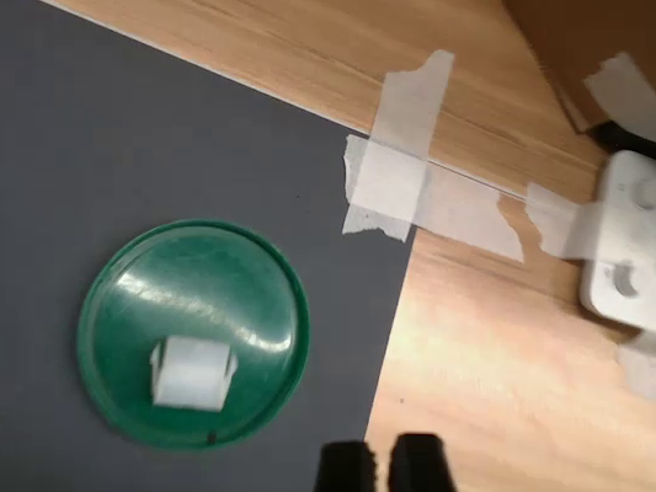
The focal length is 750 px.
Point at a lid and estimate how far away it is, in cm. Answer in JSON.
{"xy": [193, 331], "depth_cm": 29.2}
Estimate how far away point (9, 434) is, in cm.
26.8
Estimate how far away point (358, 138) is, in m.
0.34
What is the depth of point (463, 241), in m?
0.35
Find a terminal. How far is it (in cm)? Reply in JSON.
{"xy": [188, 370], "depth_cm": 27.5}
